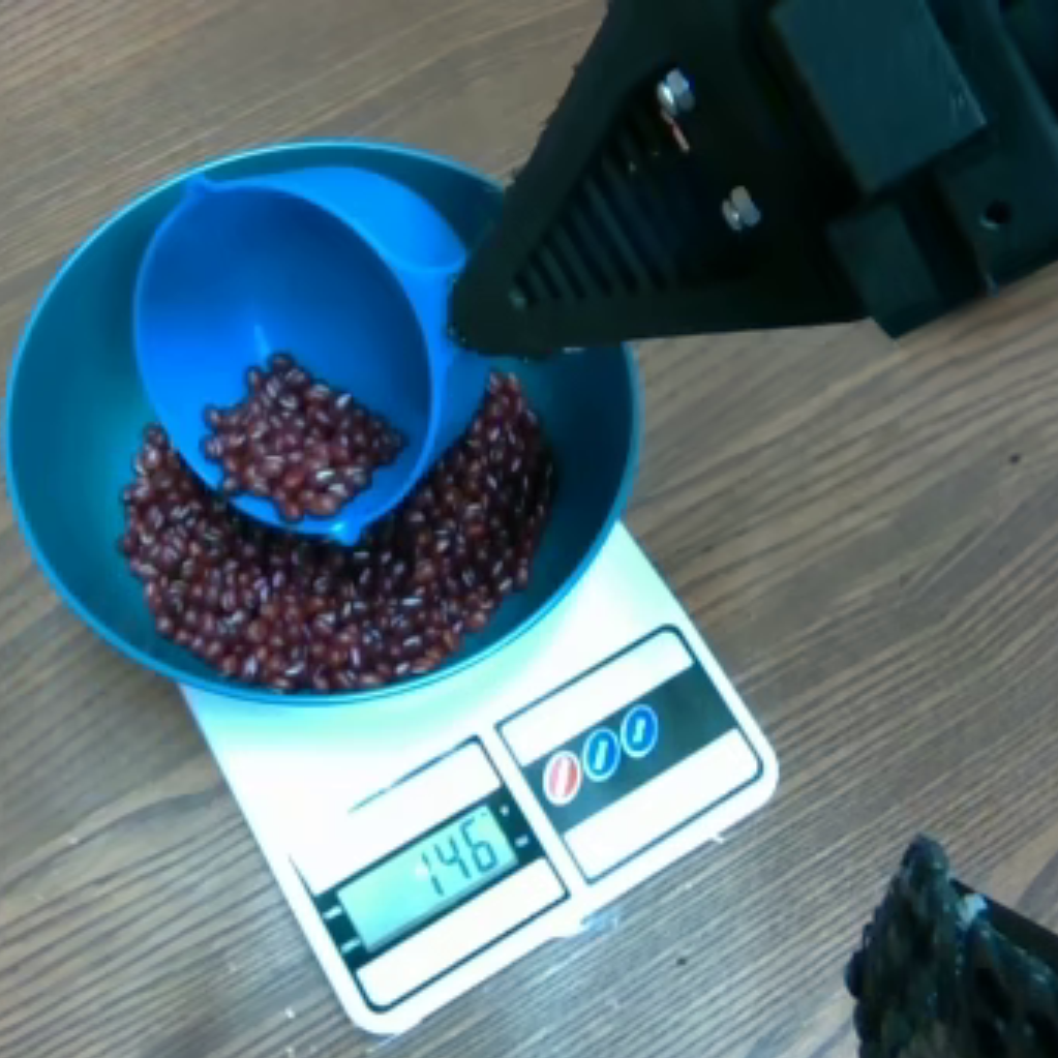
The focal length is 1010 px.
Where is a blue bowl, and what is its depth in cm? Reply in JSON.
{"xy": [76, 404], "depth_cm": 29.2}
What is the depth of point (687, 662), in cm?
32.2
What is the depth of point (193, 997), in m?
0.306
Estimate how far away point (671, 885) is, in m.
0.316
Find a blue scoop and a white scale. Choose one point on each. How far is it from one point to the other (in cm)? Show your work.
Blue scoop: at (302, 262), depth ≈ 25.0 cm
White scale: at (470, 805), depth ≈ 30.8 cm
Gap across the image ≈ 15.5 cm
Depth gap = 30.8 - 25.0 = 5.8 cm
Total distance = √(gap across the image² + depth gap²) = √(15.5² + 5.8²) = 16.5 cm
